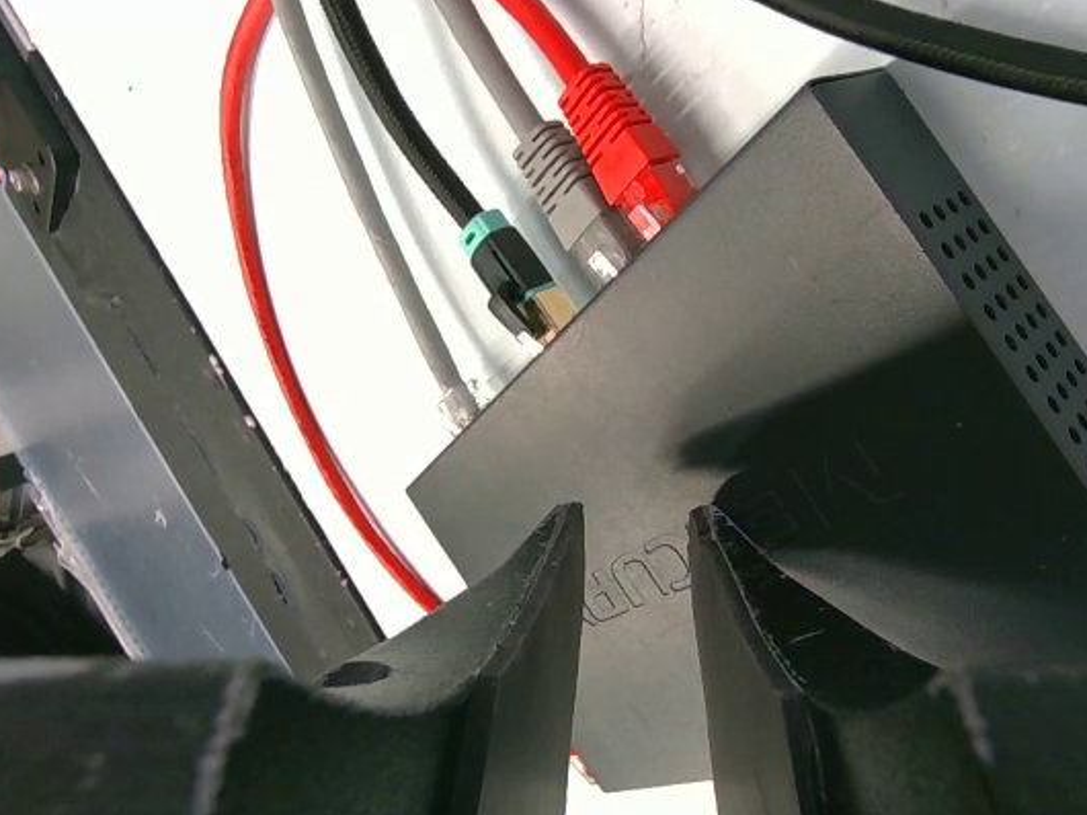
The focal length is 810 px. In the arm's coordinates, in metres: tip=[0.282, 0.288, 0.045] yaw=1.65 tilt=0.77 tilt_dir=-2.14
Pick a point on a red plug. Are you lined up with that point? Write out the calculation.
Red plug: at (632, 157)
Where the gripper would land if it went straight down: (670, 498)
Offset right in the image ≈ -0.013 m
Offset up in the image ≈ 0.062 m
Image right, in the arm's axes = (cos(yaw), sin(yaw)) = (cos(1.65), sin(1.65)) = (-0.079, 0.997)
Image up, in the arm's axes = (-sin(yaw), cos(yaw)) = (-0.997, -0.079)
Move = offset right × image right + offset up × image up = -0.013 × (-0.079, 0.997) + 0.062 × (-0.997, -0.079) = (-0.061, -0.018) m
Target = tip + move = (0.282, 0.288) + (-0.061, -0.018) = (0.221, 0.270) m
Distance to move = √((-0.061)² + (-0.018)²) = 0.064 m
Lined up (within 0.02 m)? 0.064 ≥ 0.02, so no
